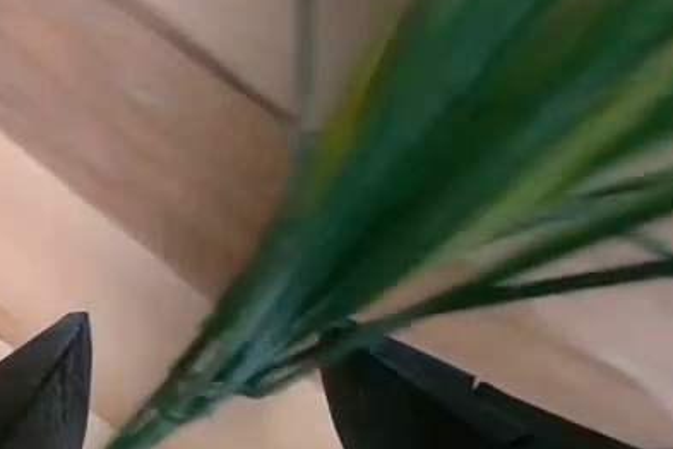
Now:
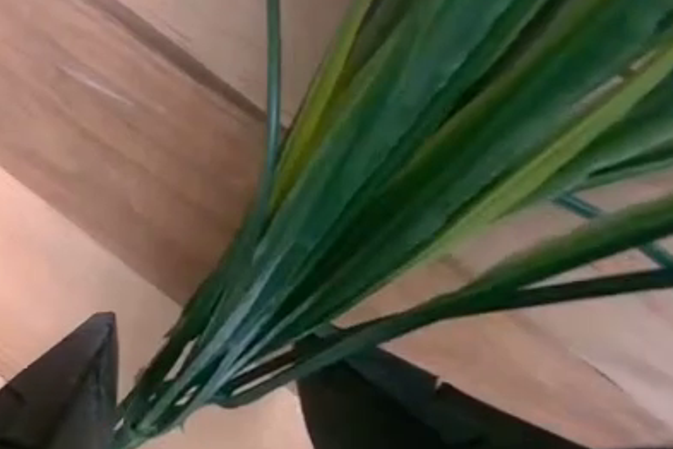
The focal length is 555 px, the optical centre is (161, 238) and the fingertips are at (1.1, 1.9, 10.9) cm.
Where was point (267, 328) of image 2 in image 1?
[292, 322]
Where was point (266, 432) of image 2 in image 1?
[292, 423]
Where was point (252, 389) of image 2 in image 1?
[278, 381]
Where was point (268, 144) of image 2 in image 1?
[293, 145]
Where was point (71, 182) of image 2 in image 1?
[109, 182]
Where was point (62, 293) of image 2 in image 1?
[98, 287]
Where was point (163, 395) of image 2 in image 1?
[191, 385]
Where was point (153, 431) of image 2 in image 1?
[183, 419]
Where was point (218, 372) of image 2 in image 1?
[245, 364]
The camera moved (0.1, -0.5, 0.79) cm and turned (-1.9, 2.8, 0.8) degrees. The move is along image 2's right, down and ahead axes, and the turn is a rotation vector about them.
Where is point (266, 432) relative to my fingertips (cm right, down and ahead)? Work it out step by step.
Same point in image 1: (292, 423)
Lens distortion: small
Without the rotation = (292, 423) rotated by (1.9, -2.8, -0.8) degrees = (265, 399)
Disparity in y = 399 - 432 = -33 px
Pixels from centre = 399 - 238 = 161 px
Depth = (focal length · move down - pixels from centre · move ahead) / disparity = (555 · (-0.5) - 161 · 0.79) / (-33) = (-277.5 - 127.19) / (-33) = -404.69 / (-33) = 12.3 cm
Right of the camera = (x - centre x) · depth / focal length = (266 - 161) · 12.3 / 555 = 2.3 cm
Down from the camera = (y - centre y) · depth / focal length = (432 - 238) · 12.3 / 555 = 4.3 cm
From the fingertips = (right, down, depth) - fingertips = (2.3, 4.3, 12.3) - (1.1, 1.9, 10.9) = (1.2, 2.4, 1.4) cm
Between the fingers? no
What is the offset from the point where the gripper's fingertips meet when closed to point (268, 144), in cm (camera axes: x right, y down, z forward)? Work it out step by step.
Same point in image 1: (293, 145)
Lens distortion: small
Without the rotation = (293, 145) rotated by (1.9, -2.8, -0.8) degrees = (264, 125)
Disparity in y = 125 - 144 = -19 px
Pixels from centre = 125 - 238 = -113 px
Depth = (focal length · move down - pixels from centre · move ahead) / disparity = (555 · (-0.5) - (-113) · 0.79) / (-19) = (-277.5 - (-89.27)) / (-19) = -188.23 / (-19) = 9.9 cm
Right of the camera = (x - centre x) · depth / focal length = (268 - 161) · 9.9 / 555 = 1.9 cm
Down from the camera = (y - centre y) · depth / focal length = (144 - 238) · 9.9 / 555 = -1.7 cm
From the fingertips = (right, down, depth) - fingertips = (1.9, -1.7, 9.9) - (1.1, 1.9, 10.9) = (0.8, -3.6, -1.0) cm
Between the fingers? no
